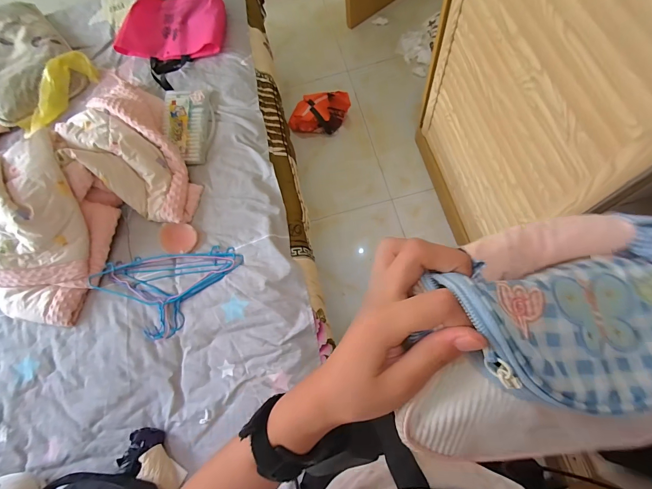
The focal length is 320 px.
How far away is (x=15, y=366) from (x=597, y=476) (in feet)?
5.254

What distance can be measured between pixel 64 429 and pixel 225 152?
839 millimetres

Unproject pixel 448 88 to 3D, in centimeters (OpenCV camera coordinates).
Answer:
(39.2, -50.3, 104.5)

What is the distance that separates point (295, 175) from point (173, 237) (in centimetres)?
41.4

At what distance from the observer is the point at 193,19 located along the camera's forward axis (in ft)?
3.594

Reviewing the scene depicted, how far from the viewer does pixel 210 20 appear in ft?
3.546

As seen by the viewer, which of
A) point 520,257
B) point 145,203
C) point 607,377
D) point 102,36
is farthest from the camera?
point 102,36

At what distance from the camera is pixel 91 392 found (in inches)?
32.08

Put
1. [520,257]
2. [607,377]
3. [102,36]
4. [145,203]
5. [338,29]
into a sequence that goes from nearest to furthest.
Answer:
[607,377]
[520,257]
[145,203]
[102,36]
[338,29]

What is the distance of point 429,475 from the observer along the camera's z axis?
1.075ft

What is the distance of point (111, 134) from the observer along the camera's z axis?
0.921 meters

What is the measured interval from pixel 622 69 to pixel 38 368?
4.495 ft

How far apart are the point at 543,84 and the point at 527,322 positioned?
0.691 meters

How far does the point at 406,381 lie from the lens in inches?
6.68

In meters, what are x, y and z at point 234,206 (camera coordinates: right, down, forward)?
(-0.274, -0.113, 0.965)

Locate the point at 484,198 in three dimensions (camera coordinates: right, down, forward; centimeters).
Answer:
(49.4, -14.3, 101.2)

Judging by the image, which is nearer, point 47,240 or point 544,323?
point 544,323

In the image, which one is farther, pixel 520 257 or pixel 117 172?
pixel 117 172

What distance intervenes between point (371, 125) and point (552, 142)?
0.910 m

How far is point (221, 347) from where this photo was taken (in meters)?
0.844

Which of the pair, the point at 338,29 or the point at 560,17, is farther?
the point at 338,29

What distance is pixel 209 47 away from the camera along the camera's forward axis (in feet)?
3.526

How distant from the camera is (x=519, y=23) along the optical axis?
0.671 meters
